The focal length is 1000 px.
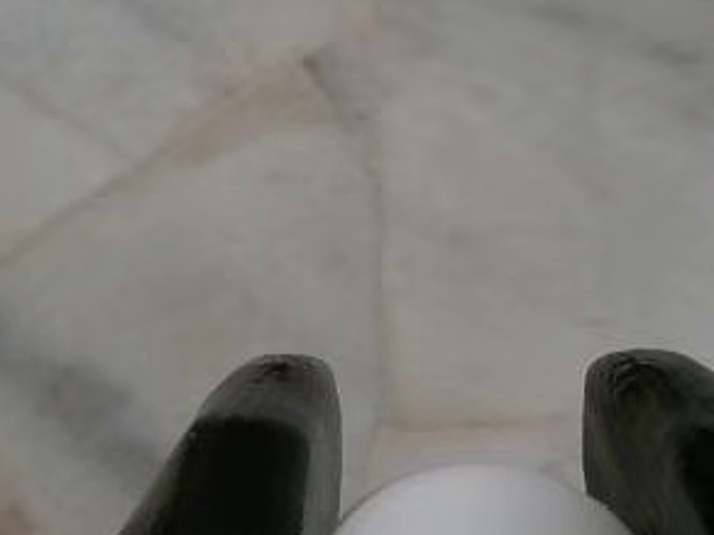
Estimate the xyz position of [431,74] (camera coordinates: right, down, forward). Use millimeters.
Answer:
(59, -152, 786)

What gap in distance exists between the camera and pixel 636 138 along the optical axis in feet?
2.507

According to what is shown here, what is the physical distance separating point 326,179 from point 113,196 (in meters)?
0.167

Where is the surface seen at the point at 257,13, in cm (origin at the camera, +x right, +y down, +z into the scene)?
(-7.9, -20.4, 81.1)

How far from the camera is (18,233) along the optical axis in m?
0.785

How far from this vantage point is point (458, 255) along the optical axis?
728 mm

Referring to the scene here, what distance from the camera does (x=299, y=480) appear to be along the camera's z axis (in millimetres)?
69

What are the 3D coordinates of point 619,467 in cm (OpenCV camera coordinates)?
(2.2, 1.7, 8.3)

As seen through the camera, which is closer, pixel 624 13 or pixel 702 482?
pixel 702 482

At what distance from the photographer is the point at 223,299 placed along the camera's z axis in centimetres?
73.2

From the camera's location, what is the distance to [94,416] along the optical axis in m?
0.716

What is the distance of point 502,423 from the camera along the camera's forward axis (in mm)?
682

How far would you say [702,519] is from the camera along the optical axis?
0.212 feet

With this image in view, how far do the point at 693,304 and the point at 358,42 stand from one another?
0.329 meters

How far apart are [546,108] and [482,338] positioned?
19.7 centimetres

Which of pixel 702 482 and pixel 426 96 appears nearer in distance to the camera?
pixel 702 482

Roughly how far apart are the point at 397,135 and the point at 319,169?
0.066 m

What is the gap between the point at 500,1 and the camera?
0.804 metres

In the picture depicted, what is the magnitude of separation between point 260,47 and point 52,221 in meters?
0.213

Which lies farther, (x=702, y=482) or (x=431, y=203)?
(x=431, y=203)

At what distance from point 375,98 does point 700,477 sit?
72.8 cm
